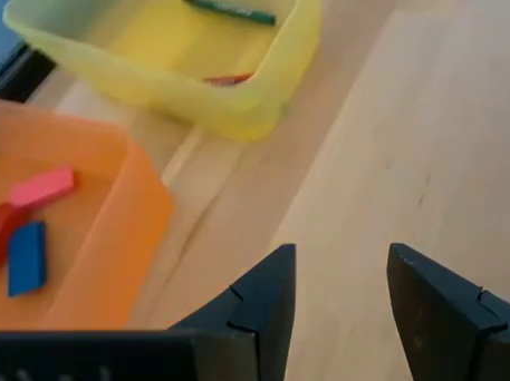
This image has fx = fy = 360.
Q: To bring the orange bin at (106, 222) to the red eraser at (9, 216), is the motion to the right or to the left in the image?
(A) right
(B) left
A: B
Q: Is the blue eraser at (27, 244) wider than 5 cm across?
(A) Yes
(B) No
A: B
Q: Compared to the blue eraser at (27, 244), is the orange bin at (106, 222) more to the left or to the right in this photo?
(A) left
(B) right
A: B
